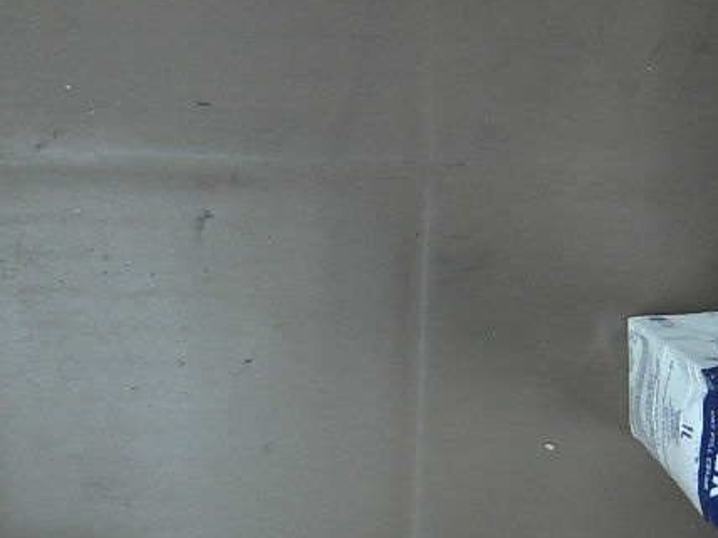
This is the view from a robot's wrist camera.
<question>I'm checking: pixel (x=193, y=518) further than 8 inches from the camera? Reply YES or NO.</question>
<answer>YES.</answer>
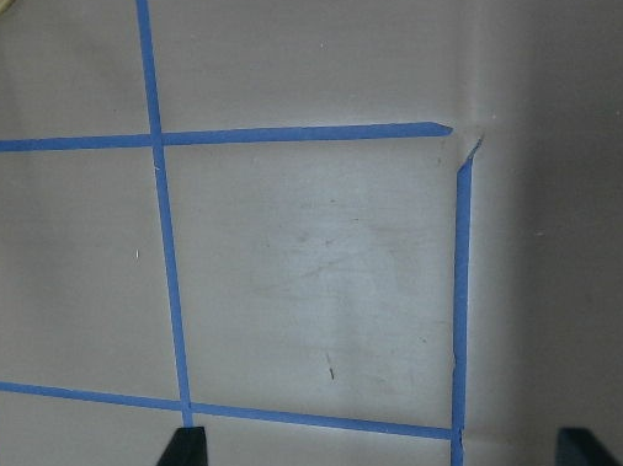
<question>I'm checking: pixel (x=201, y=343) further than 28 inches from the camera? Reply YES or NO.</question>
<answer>NO.</answer>
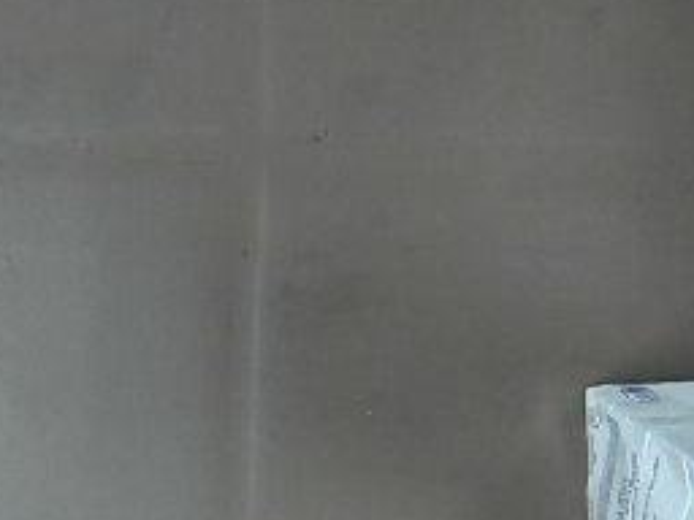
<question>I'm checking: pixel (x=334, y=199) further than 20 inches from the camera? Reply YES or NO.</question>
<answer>NO.</answer>
